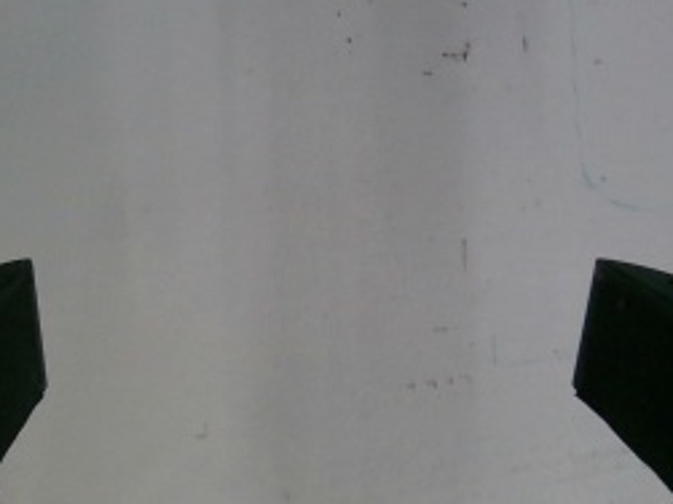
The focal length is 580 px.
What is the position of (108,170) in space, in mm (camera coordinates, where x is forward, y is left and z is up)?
(263, 107, 39)

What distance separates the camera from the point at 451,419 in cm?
30.7

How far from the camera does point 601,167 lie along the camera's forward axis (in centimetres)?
31.3

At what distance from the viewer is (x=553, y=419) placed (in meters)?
0.319

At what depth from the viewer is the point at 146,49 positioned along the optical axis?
0.262 meters

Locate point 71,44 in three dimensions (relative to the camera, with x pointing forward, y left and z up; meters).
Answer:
(0.254, 0.123, 0.096)

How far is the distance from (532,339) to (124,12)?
0.256 metres

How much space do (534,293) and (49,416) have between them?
0.249 m

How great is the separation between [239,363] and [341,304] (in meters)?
0.058

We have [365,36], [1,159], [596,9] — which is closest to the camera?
[1,159]

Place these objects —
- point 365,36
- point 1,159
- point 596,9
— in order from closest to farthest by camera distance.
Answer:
1. point 1,159
2. point 365,36
3. point 596,9

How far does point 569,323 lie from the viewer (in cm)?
31.6

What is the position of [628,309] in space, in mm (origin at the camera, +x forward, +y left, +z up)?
(93, -43, -9)

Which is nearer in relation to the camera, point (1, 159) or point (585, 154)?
point (1, 159)

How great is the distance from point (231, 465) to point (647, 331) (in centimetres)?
23.9

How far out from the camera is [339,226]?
0.943ft

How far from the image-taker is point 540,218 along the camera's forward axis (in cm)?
30.9

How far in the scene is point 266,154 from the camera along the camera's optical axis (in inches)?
10.92

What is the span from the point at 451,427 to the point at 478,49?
189mm

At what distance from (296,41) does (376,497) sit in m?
0.230

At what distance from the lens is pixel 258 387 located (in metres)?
0.286

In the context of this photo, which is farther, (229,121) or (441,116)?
(441,116)

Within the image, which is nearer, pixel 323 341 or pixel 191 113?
pixel 191 113
